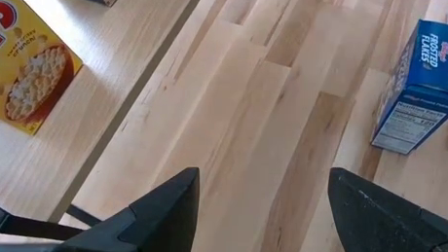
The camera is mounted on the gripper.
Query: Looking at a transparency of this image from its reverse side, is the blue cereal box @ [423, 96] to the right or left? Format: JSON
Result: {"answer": "left"}
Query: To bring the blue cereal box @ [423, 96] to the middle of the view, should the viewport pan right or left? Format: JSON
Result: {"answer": "right"}
